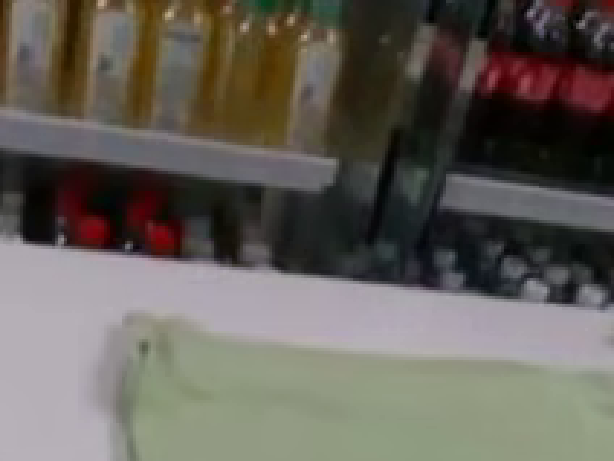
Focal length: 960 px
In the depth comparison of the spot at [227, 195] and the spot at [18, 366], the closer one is the spot at [18, 366].
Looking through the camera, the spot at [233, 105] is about 1038 millimetres away.
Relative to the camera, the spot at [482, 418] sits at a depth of 468 millimetres.
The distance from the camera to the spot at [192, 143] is 1007 millimetres.
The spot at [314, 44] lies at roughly 1030 millimetres from the camera.
